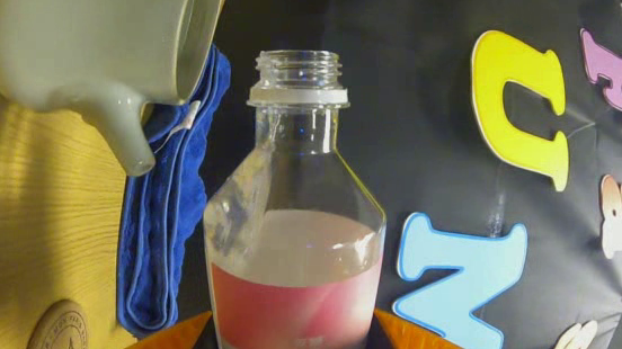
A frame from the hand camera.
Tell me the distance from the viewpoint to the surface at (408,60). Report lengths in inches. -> Approximately 21.8in.
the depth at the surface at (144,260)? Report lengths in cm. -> Close to 16.6cm.
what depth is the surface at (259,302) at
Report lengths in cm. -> Approximately 9.7cm.
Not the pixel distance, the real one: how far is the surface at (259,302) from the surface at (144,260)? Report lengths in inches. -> The distance is about 3.9in.
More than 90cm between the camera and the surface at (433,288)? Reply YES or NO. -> NO
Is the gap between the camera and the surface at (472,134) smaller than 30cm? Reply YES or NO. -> NO
